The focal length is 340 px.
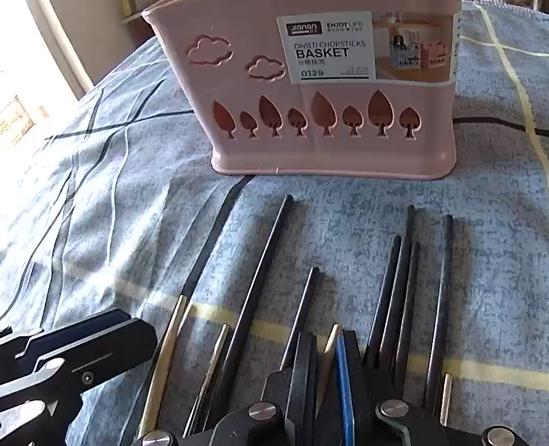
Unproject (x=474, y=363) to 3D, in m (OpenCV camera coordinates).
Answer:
(0.071, 0.049, 0.099)

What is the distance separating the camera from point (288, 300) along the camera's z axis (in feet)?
0.457

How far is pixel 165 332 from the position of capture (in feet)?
0.480

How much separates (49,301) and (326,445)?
189 mm

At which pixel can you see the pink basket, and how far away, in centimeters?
(315, 69), 14.1 centimeters

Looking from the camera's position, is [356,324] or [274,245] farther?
[274,245]

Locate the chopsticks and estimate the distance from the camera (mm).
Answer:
[404, 274], 131 mm

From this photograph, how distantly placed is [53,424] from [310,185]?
155 mm

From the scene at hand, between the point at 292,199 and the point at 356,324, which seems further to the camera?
the point at 292,199

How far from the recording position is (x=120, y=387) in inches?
5.29

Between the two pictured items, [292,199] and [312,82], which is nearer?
[312,82]

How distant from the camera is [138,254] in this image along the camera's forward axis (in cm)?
18.1

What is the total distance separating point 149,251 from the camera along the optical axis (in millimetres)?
180

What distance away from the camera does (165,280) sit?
0.166 metres

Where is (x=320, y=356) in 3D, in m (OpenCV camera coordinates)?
(0.016, 0.050, 0.120)

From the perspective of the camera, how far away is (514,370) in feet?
0.300

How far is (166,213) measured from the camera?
195 mm

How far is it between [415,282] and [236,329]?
0.248 feet

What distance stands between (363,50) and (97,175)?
228 millimetres
